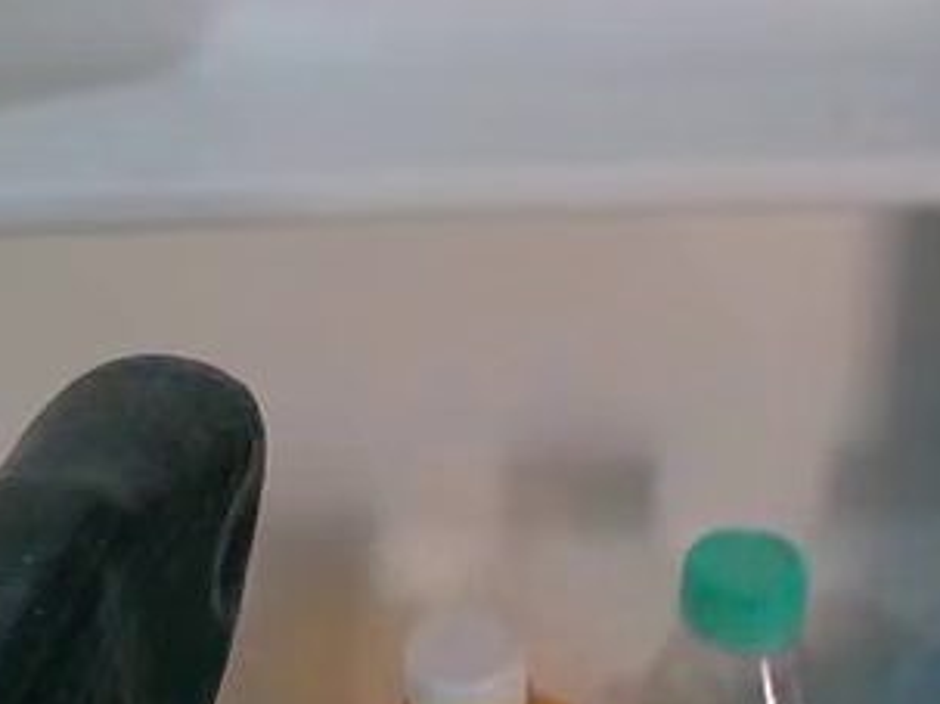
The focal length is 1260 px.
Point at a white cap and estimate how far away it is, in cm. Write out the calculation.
Location: (460, 668)
Endpoints: (404, 677), (525, 677)
Size in the image = 525 − 404 = 121 px
Actual size ≈ 3.1 cm
Distance from the camera = focal length × actual size ÷ size in the image = 1260 × 3.1 ÷ 121 = 32.3 cm
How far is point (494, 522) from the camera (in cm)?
33.2
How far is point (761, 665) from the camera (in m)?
0.309
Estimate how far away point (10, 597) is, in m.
0.064
